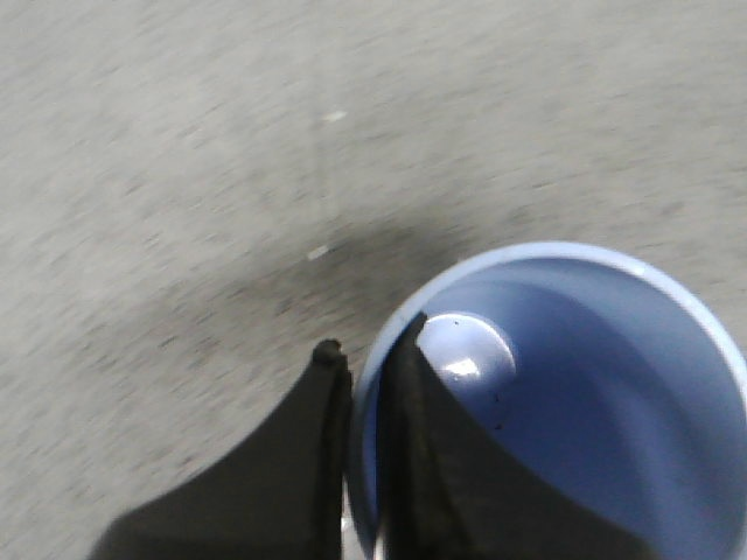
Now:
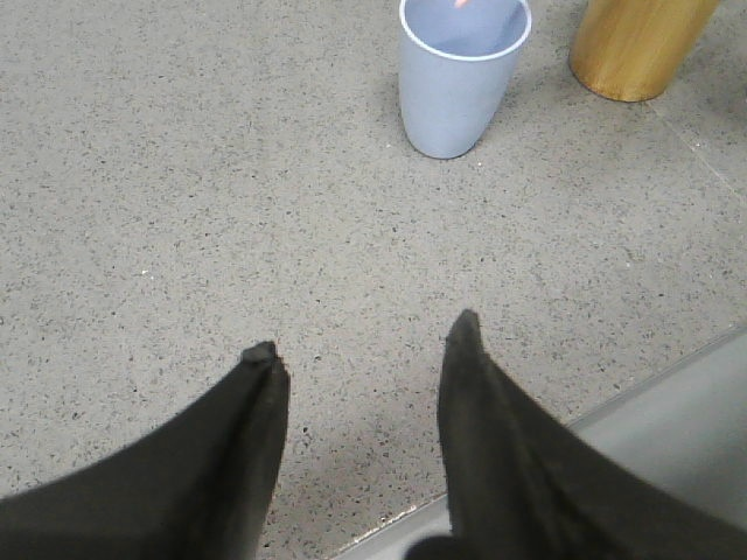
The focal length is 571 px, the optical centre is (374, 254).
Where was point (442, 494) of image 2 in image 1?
out of view
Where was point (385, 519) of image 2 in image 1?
out of view
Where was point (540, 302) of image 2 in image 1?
out of view
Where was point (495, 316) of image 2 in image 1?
out of view
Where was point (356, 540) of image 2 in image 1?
out of view
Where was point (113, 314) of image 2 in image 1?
out of view
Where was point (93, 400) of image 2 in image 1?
out of view
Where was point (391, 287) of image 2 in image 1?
out of view
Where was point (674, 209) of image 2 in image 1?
out of view
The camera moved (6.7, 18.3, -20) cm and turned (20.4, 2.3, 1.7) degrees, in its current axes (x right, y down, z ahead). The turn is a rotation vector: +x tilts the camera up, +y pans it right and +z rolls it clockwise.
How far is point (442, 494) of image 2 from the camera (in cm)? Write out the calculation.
Match in image 1: out of view, so can't triangulate
Depth ≈ 30.8 cm
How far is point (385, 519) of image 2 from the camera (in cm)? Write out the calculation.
Match in image 1: out of view, so can't triangulate
Depth ≈ 30.1 cm
